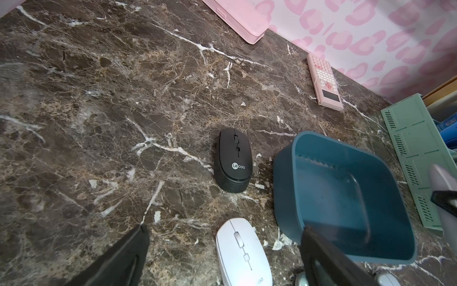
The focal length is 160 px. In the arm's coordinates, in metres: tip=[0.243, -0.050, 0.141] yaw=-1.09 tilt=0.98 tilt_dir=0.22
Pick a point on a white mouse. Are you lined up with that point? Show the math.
White mouse: pixel (243, 261)
Where the gripper would land if lowered vertically: (186, 230)
Offset right in the picture ≈ 0.066 m
Offset up in the picture ≈ -0.031 m
Picture right, in the arm's axes = (cos(yaw), sin(yaw)) = (cos(-1.09), sin(-1.09)) = (0.462, -0.887)
Picture up, in the arm's axes = (-sin(yaw), cos(yaw)) = (0.887, 0.462)
Move = offset right * picture right + offset up * picture up = 0.066 * (0.462, -0.887) + (-0.031) * (0.887, 0.462) = (0.003, -0.073) m
Target = tip + move = (0.243, -0.050) + (0.003, -0.073) = (0.246, -0.123) m
Length of the move = sqrt(0.003^2 + (-0.073)^2) = 0.073 m
Lined up (within 0.02 m)? 0.073 >= 0.02, so no
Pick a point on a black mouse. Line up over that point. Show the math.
Black mouse: pixel (234, 155)
Where the gripper would land if lowered vertically: (186, 230)
Offset right in the picture ≈ 0.054 m
Offset up in the picture ≈ 0.091 m
Picture right, in the arm's axes = (cos(yaw), sin(yaw)) = (cos(-1.09), sin(-1.09)) = (0.462, -0.887)
Picture up, in the arm's axes = (-sin(yaw), cos(yaw)) = (0.887, 0.462)
Move = offset right * picture right + offset up * picture up = 0.054 * (0.462, -0.887) + 0.091 * (0.887, 0.462) = (0.106, -0.006) m
Target = tip + move = (0.243, -0.050) + (0.106, -0.006) = (0.349, -0.056) m
Length of the move = sqrt(0.106^2 + (-0.006)^2) = 0.106 m
Lined up already (within 0.02 m)? 0.106 >= 0.02, so no
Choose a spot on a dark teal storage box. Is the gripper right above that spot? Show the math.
Dark teal storage box: pixel (337, 192)
Where the gripper would land if lowered vertically: (186, 230)
Offset right in the picture ≈ 0.289 m
Offset up in the picture ≈ 0.061 m
Picture right, in the arm's axes = (cos(yaw), sin(yaw)) = (cos(-1.09), sin(-1.09)) = (0.462, -0.887)
Picture up, in the arm's axes = (-sin(yaw), cos(yaw)) = (0.887, 0.462)
Move = offset right * picture right + offset up * picture up = 0.289 * (0.462, -0.887) + 0.061 * (0.887, 0.462) = (0.188, -0.228) m
Target = tip + move = (0.243, -0.050) + (0.188, -0.228) = (0.431, -0.278) m
Length of the move = sqrt(0.188^2 + (-0.228)^2) = 0.296 m
Lined up (within 0.02 m)? 0.296 >= 0.02, so no
